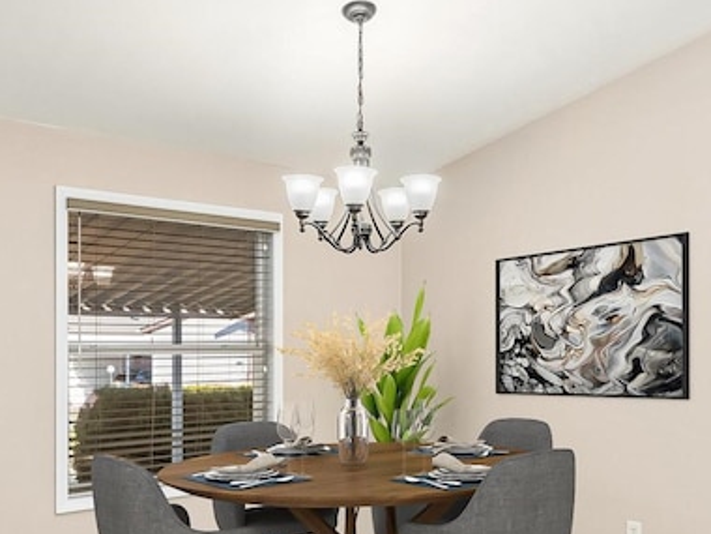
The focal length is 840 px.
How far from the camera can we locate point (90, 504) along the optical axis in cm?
402

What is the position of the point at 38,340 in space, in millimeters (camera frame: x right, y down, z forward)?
(-1454, 339, 3945)

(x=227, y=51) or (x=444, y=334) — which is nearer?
(x=227, y=51)

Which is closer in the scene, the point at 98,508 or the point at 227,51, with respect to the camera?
the point at 98,508

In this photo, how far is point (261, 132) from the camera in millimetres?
4328

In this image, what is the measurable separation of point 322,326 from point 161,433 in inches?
44.5

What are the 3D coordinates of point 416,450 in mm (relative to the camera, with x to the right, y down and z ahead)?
(249, 748, 3376)

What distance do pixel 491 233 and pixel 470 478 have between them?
2356 mm

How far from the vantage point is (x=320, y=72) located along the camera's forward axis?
3.76 m

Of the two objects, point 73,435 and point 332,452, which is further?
point 73,435

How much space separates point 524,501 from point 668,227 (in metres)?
1.90

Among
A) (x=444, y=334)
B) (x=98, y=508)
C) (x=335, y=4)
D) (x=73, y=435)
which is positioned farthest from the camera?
(x=444, y=334)

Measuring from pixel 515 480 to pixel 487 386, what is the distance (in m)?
2.33

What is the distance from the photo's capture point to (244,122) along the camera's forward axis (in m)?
4.20

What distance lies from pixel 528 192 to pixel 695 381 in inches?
54.8

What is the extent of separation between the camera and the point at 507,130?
463cm

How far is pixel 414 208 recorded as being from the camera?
3078mm

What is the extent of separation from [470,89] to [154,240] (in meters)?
1.78

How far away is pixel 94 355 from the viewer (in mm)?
4164

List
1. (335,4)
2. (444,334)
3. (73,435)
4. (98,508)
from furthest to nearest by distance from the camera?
(444,334) > (73,435) > (335,4) > (98,508)

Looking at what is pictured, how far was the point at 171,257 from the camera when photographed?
4.44 metres

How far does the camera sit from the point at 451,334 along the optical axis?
496cm

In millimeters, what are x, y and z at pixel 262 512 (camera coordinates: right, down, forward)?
(-366, 976, 3323)
